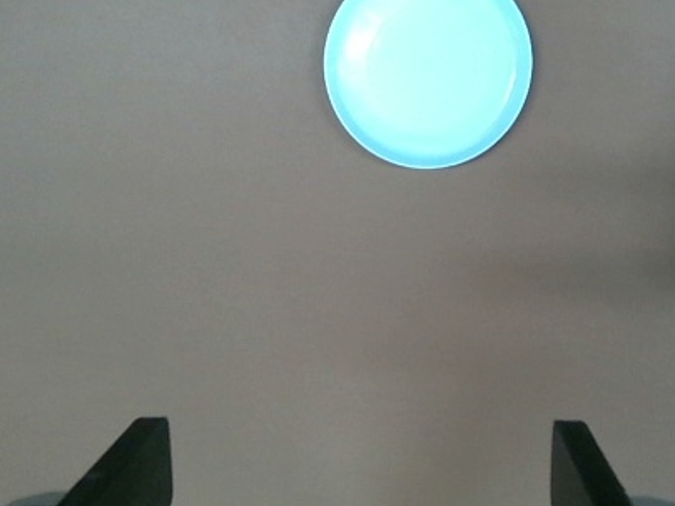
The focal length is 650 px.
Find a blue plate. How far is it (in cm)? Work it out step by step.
Location: (426, 45)
Edge pixels: (324, 62), (532, 62)
Size in pixels = 532 - 324 = 208 px
True size ≈ 18.5 cm
Distance from the camera = focal length * true size / size in pixels = 650 * 18.5 / 208 = 57.8 cm
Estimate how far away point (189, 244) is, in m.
0.64
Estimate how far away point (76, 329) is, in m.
0.66
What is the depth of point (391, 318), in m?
0.64
